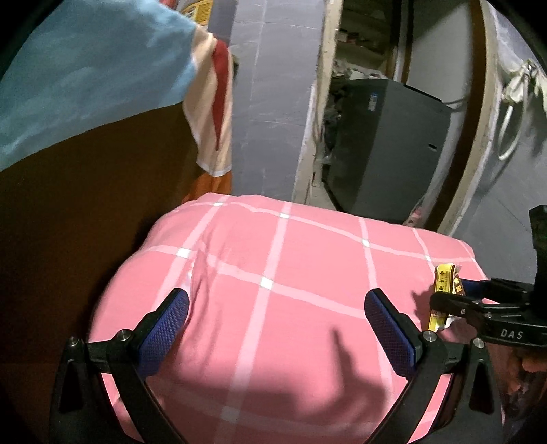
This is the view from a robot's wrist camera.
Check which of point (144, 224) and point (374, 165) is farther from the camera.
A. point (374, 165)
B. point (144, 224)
A
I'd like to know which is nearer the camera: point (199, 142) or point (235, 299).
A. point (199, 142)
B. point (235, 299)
B
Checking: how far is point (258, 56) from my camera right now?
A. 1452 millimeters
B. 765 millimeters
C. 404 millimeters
C
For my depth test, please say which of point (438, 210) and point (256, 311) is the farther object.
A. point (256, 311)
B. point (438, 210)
B
